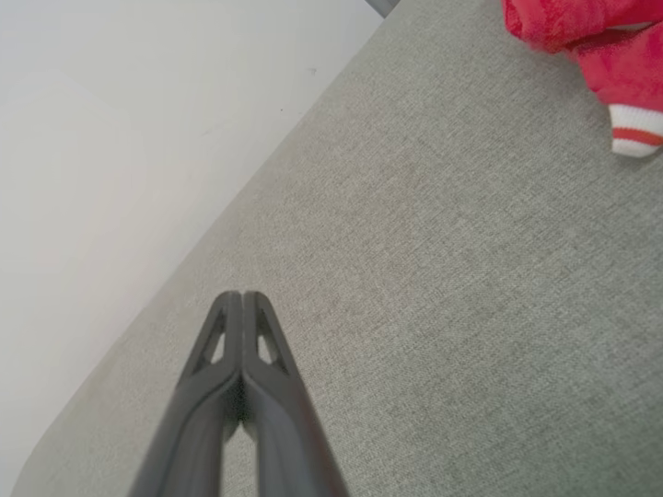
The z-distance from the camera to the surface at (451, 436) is 0.178 metres.
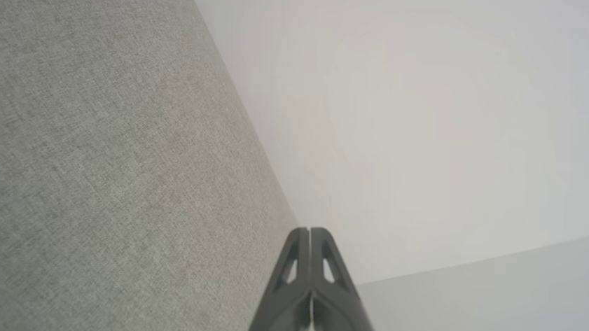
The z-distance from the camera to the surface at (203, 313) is 0.242 metres.
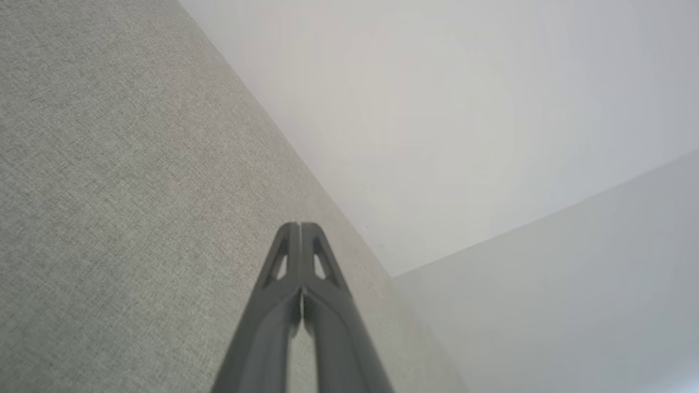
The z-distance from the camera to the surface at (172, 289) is 0.198 metres.
